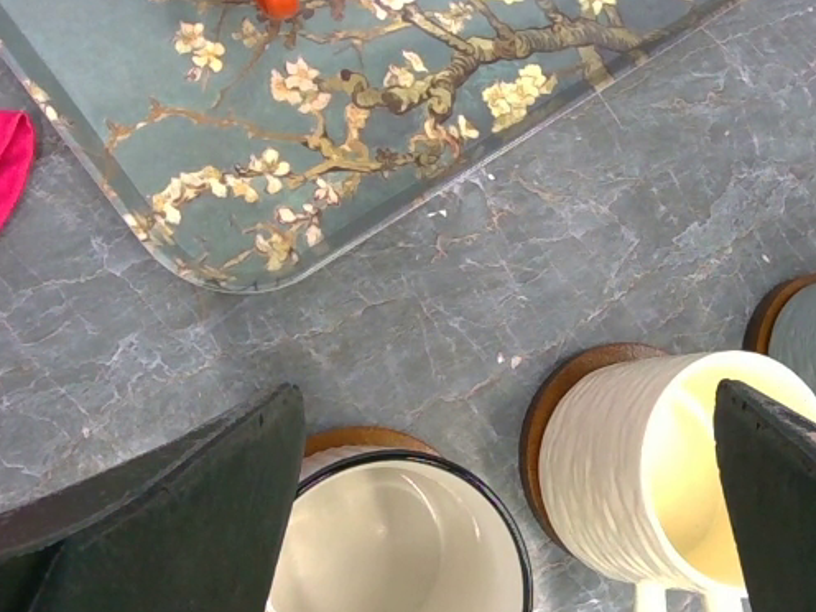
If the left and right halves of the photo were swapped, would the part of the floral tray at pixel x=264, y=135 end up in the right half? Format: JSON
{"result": "yes"}
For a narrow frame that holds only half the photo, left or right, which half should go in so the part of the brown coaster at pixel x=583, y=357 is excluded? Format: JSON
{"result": "left"}
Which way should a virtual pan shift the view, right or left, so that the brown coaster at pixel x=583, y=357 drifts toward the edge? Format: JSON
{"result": "left"}
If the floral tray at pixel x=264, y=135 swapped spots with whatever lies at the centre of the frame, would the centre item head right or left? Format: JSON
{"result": "left"}
